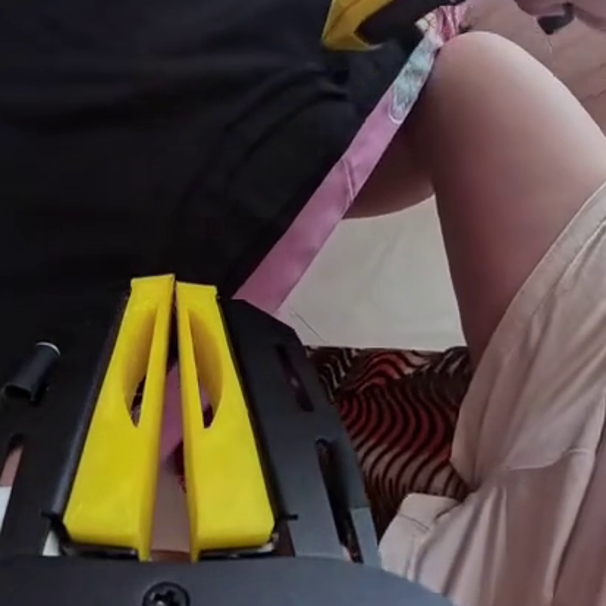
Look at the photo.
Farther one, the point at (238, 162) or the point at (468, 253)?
point at (468, 253)
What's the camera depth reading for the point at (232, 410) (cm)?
8.3
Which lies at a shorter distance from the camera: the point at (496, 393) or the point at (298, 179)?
point at (298, 179)
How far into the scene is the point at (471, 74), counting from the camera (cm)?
41.8
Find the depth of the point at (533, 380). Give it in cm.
31.2
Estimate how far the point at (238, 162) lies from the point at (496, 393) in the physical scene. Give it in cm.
27.9
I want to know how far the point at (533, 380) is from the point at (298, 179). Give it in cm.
24.0
